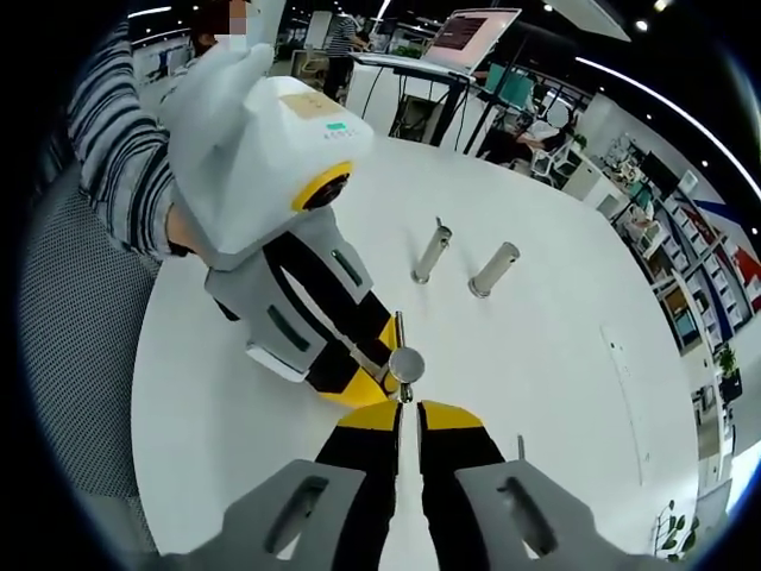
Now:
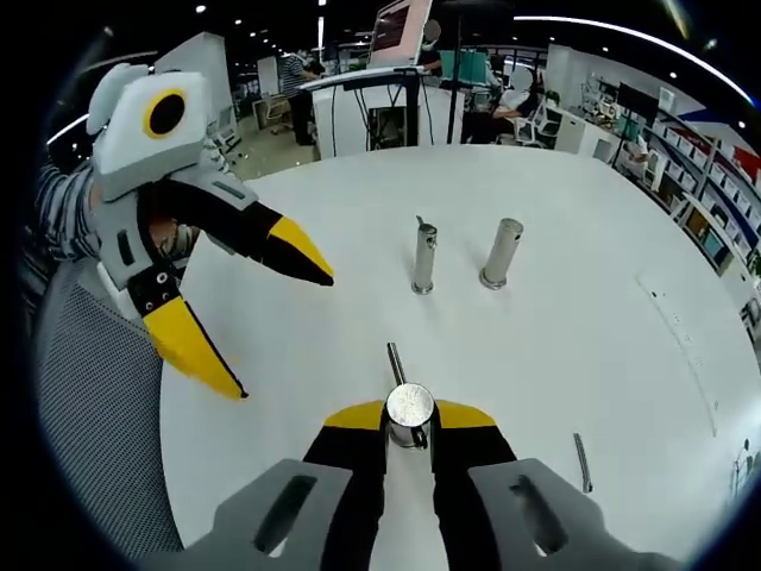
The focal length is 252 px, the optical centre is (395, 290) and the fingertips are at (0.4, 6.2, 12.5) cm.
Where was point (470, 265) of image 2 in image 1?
[463, 271]
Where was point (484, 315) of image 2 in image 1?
[465, 316]
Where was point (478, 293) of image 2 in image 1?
[465, 296]
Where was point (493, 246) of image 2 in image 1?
[489, 262]
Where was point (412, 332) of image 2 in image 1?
[408, 311]
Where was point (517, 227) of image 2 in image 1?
[515, 252]
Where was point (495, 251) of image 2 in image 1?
[489, 266]
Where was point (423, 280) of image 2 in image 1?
[424, 271]
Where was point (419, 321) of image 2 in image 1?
[414, 304]
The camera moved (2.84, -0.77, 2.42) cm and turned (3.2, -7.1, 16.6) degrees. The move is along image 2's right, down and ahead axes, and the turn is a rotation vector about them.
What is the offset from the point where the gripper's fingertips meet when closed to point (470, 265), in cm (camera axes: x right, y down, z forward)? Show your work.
Match in image 1: (463, 271)
Lens distortion: small
Without the rotation = (463, 271) rotated by (-3.2, 7.1, -16.6) degrees = (490, 261)
Parallax in x = 490 − 470 = 20 px
Pixels from centre = 490 − 395 = 95 px
Depth = (focal length × move right − pixels from centre × move ahead) / parallax = (252 × 2.84 − 95 × 2.42) / 20 = (715.68 − 229.9) / 20 = 485.78 / 20 = 24.3 cm
Right of the camera ≈ 7.4 cm
Down from the camera ≈ -2.5 cm
Offset = (right, down, depth) − fingertips = (7.4, -2.5, 24.3) − (0.4, 6.2, 12.5) = (7.0, -8.7, 11.8) cm
Would closing now pinch that exact spot? no
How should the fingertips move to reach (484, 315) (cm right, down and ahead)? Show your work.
Match in image 1: (465, 316)
Lens distortion: small
Without the rotation = (465, 316) rotated by (-3.2, 7.1, -16.6) degrees = (507, 305)
Parallax in x = 507 − 484 = 23 px
Pixels from centre = 507 − 395 = 112 px
Depth = (focal length × move right − pixels from centre × move ahead) / parallax = (252 × 2.84 − 112 × 2.42) / 23 = (715.68 − 271.04) / 23 = 444.64 / 23 = 19.3 cm
Right of the camera ≈ 7.1 cm
Down from the camera ≈ 2.0 cm
Offset = (right, down, depth) − fingertips = (7.1, 2.0, 19.3) − (0.4, 6.2, 12.5) = (6.7, -4.2, 6.8) cm
Would closing now pinch that exact spot? no
